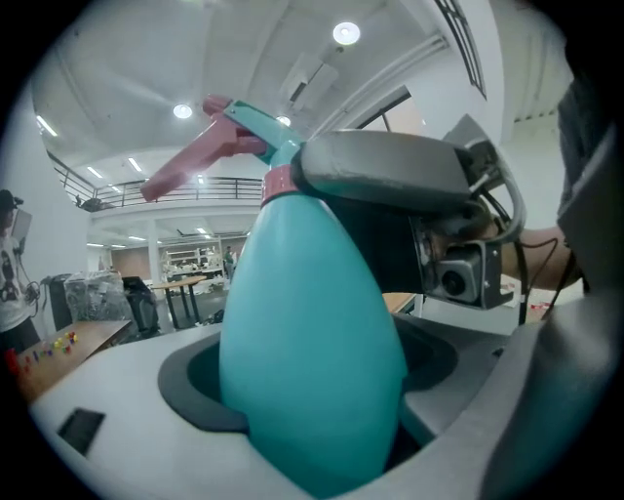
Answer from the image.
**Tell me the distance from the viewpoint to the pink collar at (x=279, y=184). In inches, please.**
3

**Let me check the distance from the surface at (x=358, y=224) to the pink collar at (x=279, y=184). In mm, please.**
53

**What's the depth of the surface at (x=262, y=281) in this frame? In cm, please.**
5

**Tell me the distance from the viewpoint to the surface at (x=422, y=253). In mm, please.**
72

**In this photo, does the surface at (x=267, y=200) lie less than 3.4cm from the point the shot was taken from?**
No.

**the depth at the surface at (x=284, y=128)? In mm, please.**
93

